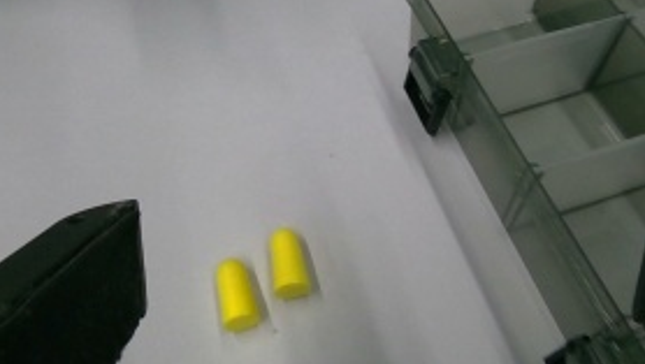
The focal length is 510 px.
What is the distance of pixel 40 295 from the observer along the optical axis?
63 mm

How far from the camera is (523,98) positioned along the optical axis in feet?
0.660

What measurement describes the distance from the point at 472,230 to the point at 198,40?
160 millimetres

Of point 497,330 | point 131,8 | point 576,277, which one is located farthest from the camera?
point 131,8

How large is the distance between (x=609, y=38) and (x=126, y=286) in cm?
18.5

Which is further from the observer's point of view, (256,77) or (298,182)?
(256,77)

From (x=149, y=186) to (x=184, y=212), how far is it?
0.021m

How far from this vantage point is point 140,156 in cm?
21.8

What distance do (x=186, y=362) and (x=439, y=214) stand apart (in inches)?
4.11

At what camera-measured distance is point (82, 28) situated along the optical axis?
0.262 m

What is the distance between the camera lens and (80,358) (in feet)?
0.233

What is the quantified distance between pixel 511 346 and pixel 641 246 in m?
0.061

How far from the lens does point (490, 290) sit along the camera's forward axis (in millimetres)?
174

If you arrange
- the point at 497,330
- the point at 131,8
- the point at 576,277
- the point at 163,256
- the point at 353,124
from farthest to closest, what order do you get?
the point at 131,8 > the point at 353,124 > the point at 163,256 > the point at 497,330 > the point at 576,277

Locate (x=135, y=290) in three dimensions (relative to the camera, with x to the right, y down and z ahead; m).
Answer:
(-0.031, 0.018, 0.085)

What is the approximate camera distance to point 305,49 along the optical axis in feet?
0.786

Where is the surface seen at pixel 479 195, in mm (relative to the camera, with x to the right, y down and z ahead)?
(60, 5, 192)

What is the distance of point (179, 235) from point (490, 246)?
117 mm

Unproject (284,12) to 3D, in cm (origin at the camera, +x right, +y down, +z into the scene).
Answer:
(-1.9, -8.5, 25.4)

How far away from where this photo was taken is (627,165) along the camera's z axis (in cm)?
16.2

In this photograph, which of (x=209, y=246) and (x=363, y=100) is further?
(x=363, y=100)

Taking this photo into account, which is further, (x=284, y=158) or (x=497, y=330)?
(x=284, y=158)

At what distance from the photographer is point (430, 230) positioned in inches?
7.38
